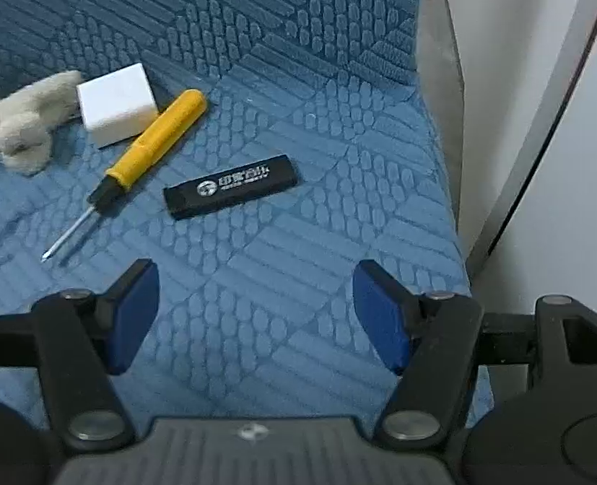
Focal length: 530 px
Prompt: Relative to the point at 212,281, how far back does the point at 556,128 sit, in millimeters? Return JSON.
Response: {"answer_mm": 75}

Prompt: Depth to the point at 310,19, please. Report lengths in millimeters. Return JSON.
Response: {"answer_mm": 341}

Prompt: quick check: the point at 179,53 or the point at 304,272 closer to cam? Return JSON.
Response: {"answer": "point at 304,272"}

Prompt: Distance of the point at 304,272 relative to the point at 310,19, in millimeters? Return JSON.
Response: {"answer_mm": 172}

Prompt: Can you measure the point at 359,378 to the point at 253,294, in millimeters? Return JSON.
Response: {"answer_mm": 79}

